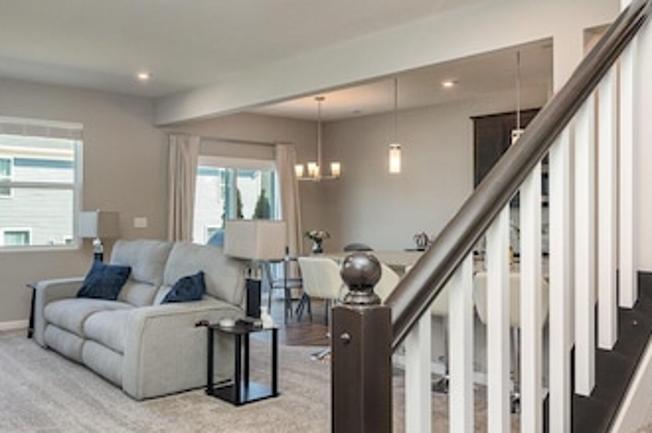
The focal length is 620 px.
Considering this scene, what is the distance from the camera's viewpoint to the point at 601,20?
140 inches

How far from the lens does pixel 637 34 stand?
175 cm

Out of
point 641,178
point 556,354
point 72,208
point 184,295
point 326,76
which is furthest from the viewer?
point 72,208

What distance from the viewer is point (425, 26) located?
448 cm

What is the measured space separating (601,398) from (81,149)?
6.35 m

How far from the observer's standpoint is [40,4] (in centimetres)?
399

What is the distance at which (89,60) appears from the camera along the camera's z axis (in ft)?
18.0

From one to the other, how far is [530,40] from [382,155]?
489 centimetres

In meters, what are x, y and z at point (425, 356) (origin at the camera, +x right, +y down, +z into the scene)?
(0.16, 0.24, 1.06)

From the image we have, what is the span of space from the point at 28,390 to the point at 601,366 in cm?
374

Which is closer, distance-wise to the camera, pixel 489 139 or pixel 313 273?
pixel 313 273

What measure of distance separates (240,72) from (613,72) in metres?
4.70

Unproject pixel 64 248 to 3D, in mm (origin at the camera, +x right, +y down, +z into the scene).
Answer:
(-2931, 351, 6643)

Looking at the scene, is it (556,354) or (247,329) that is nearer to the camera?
(556,354)

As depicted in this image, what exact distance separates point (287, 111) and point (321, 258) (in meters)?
4.02

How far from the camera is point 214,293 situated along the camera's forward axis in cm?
454

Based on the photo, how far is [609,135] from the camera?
162 centimetres

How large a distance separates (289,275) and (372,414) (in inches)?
291

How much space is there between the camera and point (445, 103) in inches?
313

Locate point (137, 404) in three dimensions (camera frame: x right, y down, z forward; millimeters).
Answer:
(-1192, 1179, 3795)

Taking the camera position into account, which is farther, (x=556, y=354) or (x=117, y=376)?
(x=117, y=376)

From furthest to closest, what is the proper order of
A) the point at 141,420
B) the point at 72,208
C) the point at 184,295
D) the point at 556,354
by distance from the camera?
1. the point at 72,208
2. the point at 184,295
3. the point at 141,420
4. the point at 556,354

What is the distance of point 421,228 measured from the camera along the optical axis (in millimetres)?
8285
